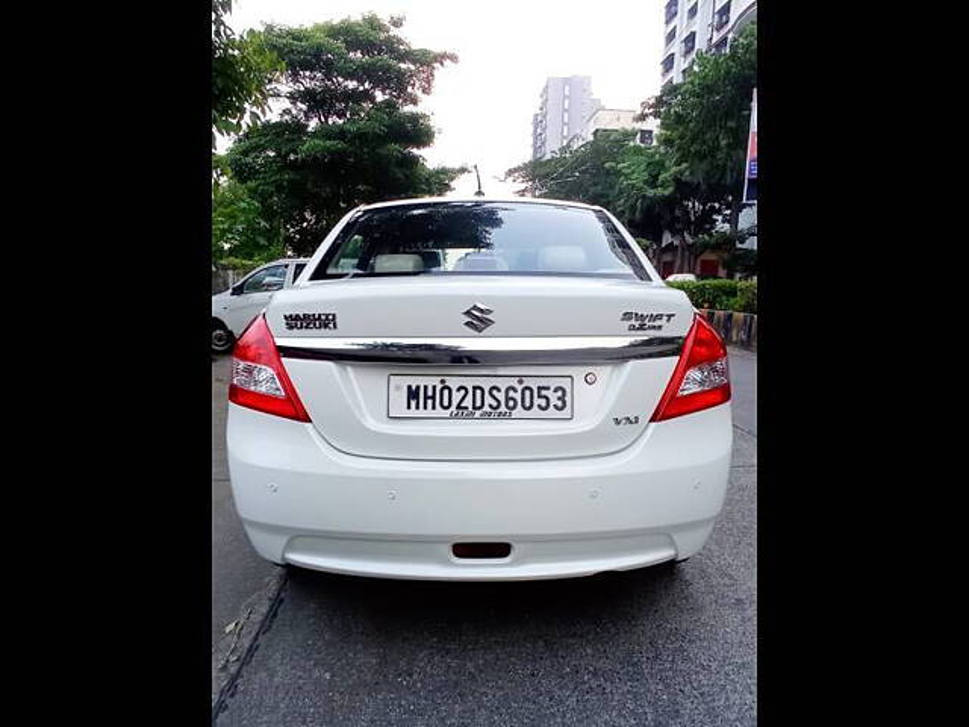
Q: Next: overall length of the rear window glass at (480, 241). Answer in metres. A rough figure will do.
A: About 1.3 metres, I think.
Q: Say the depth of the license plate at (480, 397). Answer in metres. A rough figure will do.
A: About 1.9 metres from the camera.
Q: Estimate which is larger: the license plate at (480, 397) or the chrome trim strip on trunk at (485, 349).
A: Looks like the chrome trim strip on trunk.
